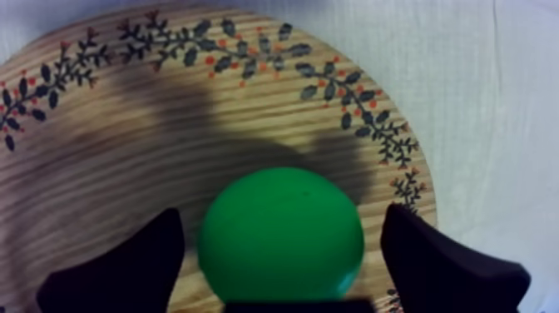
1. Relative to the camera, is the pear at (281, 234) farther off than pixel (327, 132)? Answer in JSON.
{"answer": false}
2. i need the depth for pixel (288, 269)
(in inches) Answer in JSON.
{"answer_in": 4.2}
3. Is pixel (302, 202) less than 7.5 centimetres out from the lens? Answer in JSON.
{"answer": false}
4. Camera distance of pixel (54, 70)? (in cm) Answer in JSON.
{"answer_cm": 11.5}
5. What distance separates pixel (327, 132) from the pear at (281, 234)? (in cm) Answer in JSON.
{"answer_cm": 7.3}
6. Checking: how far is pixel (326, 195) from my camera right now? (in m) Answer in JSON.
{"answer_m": 0.117}
